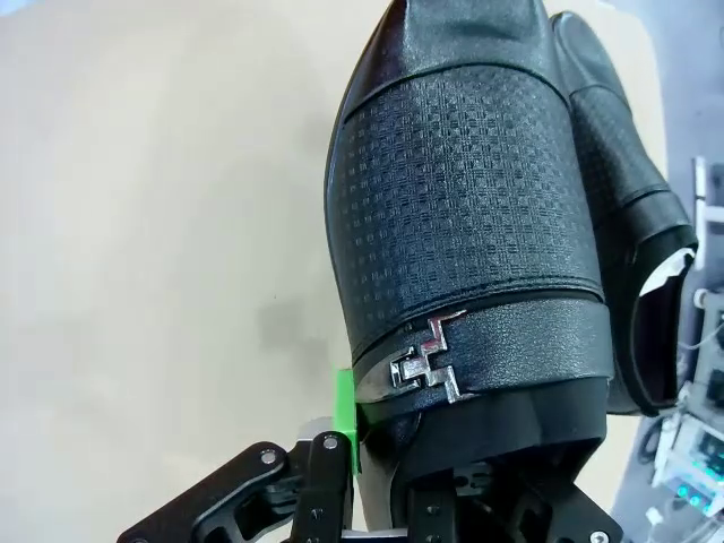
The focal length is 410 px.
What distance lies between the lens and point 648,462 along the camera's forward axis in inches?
63.41

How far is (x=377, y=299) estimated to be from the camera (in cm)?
9.9

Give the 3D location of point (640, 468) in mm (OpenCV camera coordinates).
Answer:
(1441, 978, 1610)

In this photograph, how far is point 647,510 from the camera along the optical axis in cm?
173.0

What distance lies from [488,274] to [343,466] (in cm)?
5.6

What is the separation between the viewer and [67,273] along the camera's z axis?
20.8 centimetres

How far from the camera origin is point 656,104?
10.43 inches

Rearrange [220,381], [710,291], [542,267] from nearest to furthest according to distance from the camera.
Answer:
1. [542,267]
2. [220,381]
3. [710,291]

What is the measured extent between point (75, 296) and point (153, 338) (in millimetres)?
59

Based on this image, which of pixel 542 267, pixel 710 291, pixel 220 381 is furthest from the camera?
pixel 710 291

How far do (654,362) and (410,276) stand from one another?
0.731ft

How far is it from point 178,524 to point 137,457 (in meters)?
0.218

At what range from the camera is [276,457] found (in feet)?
0.308

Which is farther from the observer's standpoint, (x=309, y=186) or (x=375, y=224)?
(x=309, y=186)

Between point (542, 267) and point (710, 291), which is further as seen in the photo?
point (710, 291)

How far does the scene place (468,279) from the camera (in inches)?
3.50

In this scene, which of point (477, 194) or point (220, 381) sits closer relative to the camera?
point (477, 194)

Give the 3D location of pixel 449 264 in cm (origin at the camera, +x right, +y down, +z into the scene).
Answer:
(2.0, -0.4, 9.1)

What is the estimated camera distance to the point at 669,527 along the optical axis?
5.738 ft

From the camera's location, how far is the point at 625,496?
1.637 m

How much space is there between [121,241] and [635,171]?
301 mm

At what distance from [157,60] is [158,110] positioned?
0.032m

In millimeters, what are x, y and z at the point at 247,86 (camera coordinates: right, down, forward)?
(-66, -110, 210)
